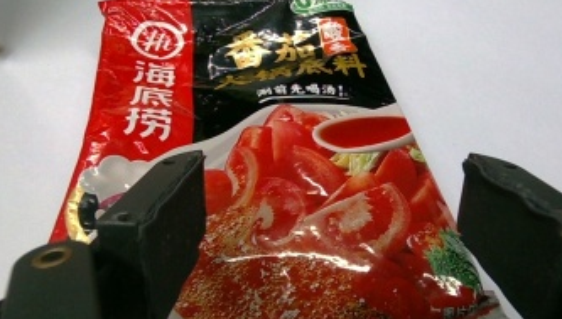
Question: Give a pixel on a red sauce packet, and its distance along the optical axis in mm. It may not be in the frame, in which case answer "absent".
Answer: x=277, y=179, 132 mm

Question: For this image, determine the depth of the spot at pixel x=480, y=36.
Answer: 256 mm

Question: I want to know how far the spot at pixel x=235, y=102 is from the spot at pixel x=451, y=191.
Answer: 111 mm

